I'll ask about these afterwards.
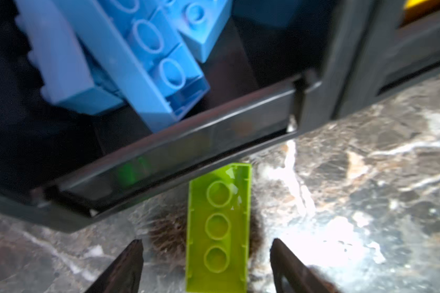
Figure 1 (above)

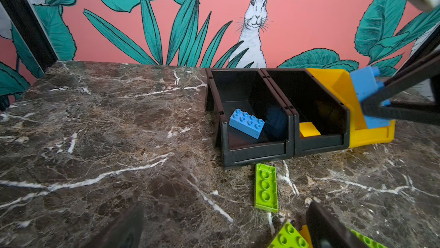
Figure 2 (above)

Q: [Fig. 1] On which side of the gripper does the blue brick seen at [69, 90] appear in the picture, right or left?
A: left
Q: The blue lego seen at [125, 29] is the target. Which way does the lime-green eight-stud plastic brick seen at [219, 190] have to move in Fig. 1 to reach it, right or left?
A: left
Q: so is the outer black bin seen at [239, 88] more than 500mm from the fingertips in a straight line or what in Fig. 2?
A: no
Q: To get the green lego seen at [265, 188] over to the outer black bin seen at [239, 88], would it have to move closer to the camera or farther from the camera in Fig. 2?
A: farther
